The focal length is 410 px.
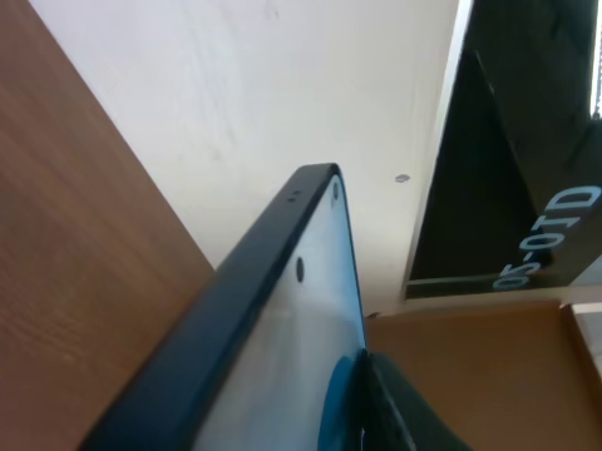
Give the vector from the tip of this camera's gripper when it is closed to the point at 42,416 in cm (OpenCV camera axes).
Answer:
(-20.7, 11.5, 23.3)

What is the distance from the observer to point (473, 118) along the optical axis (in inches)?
21.02

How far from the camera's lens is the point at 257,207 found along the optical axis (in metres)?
0.619

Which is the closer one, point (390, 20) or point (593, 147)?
point (390, 20)

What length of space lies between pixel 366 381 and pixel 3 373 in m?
0.313

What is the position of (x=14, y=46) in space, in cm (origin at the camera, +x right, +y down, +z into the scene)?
(-22.8, -14.3, 33.8)

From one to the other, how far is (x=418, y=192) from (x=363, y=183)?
0.089 meters

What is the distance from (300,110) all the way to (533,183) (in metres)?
0.438

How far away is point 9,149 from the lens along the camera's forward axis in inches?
12.72

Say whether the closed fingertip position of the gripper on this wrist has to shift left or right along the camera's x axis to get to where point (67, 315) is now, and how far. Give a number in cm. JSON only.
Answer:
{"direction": "left", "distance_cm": 21.0}

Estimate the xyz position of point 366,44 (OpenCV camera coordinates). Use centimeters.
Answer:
(6.5, -17.9, 39.9)

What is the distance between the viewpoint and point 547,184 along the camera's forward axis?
26.03 inches

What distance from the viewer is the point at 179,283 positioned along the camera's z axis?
0.619 metres

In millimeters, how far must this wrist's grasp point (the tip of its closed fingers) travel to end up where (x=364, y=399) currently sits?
11

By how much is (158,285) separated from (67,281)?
179 millimetres

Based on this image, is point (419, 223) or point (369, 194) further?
point (419, 223)

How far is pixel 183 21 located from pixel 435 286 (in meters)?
0.846

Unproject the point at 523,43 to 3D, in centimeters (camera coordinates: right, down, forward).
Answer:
(25.1, -20.6, 44.1)

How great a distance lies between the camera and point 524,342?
3.114 feet

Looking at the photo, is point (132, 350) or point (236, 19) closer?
point (236, 19)

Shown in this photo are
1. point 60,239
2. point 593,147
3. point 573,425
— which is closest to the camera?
point 60,239

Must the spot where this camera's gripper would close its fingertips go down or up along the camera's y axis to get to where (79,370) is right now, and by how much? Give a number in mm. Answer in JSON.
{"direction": "down", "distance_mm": 96}

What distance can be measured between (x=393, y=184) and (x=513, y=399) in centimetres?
64.5

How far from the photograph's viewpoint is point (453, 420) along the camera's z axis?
874mm

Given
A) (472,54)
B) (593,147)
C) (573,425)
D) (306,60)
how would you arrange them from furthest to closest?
(573,425)
(593,147)
(472,54)
(306,60)

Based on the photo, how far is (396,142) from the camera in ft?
1.681

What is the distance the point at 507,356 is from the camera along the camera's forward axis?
36.91 inches
